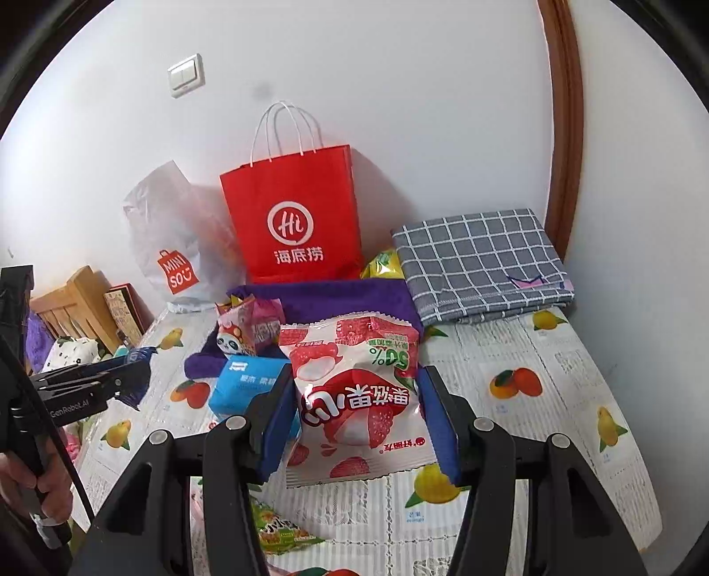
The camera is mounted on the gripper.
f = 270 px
i need the depth for the pink lychee gummy bag seen at <355, 399>
Reply in plain English.
Its depth is about 4 in.
Let me know whether the surface at <232, 159> is farther from the camera than 10 in. Answer yes or no.
yes
Say whether the surface at <391, 330> sits closer to the lens than the surface at <515, 394> does. Answer yes or no.
yes
depth of the surface at <192, 144>
Reply in plain English.
Its depth is about 17 in.
By what amount is the surface at <180, 310> deeper than the surface at <213, 136>? Reply in plain English.
The surface at <180, 310> is farther by 4 in.
